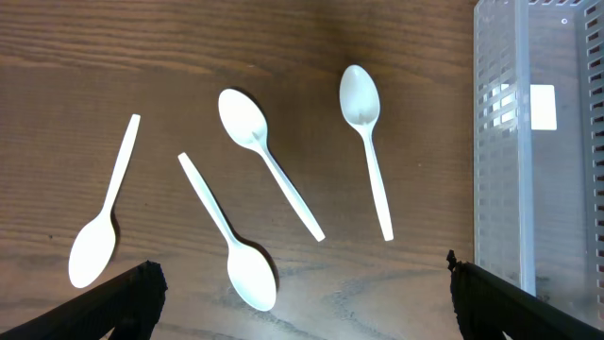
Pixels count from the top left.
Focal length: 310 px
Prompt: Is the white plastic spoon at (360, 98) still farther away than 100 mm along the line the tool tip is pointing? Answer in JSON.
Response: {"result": true}

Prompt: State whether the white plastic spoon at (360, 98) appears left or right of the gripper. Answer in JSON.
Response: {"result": "right"}

